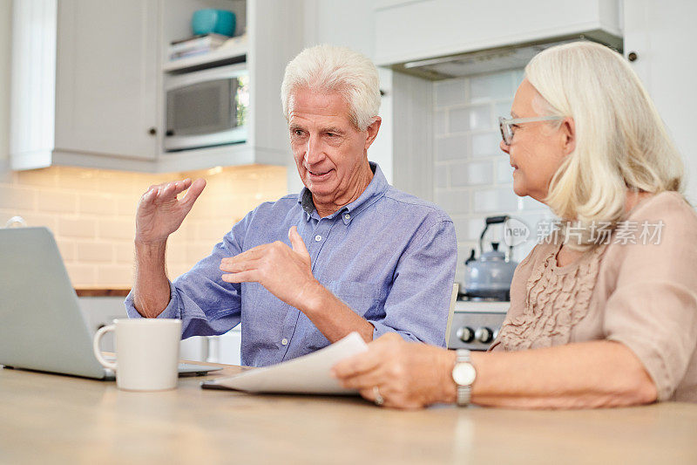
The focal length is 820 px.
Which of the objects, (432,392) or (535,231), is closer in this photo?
(432,392)

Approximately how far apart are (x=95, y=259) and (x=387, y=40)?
1.90 metres

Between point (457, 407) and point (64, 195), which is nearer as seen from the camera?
point (457, 407)

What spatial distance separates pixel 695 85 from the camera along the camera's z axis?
2648 mm

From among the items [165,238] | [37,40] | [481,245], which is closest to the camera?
[165,238]

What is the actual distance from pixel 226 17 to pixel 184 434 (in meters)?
3.36

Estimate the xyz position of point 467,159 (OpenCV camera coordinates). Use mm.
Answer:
(513, -316, 3529)

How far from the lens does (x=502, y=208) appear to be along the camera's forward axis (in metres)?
3.40

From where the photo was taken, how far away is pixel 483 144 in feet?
11.4

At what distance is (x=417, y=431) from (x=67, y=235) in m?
3.52

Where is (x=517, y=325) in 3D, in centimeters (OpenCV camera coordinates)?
(29, 16, 141)

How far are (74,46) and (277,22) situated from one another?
950mm

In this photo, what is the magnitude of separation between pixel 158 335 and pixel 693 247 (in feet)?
2.53

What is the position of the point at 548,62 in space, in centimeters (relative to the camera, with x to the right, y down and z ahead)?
(32, -27, 132)

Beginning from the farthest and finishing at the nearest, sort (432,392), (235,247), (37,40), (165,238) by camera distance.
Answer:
(37,40) > (235,247) > (165,238) > (432,392)

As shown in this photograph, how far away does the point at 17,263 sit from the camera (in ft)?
4.53

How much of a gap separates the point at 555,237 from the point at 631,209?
220mm

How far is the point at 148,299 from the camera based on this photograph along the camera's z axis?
68.6 inches

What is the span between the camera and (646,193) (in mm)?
1286

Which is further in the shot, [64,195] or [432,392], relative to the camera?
[64,195]

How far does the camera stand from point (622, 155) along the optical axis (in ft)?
4.18

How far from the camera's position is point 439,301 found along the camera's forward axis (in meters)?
1.67

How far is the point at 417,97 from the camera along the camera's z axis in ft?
11.6
